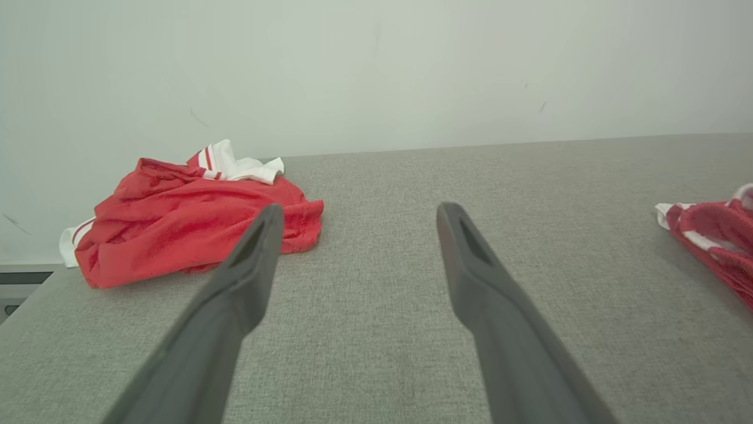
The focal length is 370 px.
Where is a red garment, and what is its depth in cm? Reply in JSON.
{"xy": [174, 217], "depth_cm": 28.5}
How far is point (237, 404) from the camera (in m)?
0.204
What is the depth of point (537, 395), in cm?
5.9
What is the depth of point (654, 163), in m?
0.388
